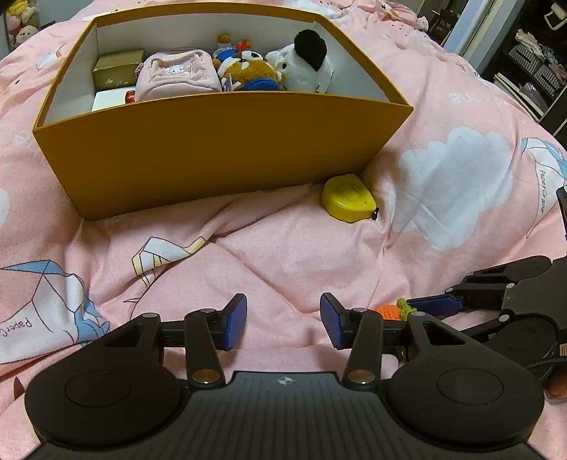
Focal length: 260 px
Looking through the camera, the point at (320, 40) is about 23 centimetres away.
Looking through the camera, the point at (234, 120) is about 16 centimetres away.
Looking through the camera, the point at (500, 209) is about 19 centimetres away.
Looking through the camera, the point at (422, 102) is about 23 centimetres away.
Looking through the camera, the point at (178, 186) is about 20 centimetres away.
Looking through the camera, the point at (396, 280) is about 24 centimetres away.
